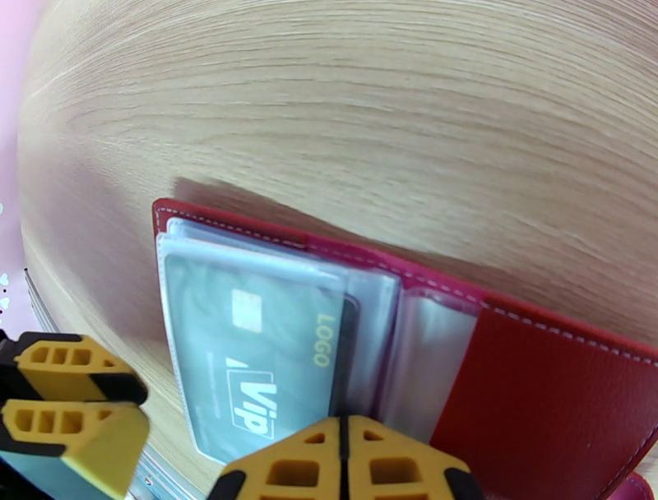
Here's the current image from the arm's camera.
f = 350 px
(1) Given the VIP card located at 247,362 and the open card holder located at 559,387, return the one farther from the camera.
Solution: Looks like the VIP card.
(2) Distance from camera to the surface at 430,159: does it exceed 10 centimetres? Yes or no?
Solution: no
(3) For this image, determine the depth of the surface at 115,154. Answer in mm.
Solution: Maybe 122 millimetres.
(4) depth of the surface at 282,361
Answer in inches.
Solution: It's about 3.4 inches away.
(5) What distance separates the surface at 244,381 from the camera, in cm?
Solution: Around 9.5 centimetres.
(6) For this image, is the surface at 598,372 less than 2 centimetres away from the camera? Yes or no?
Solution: no
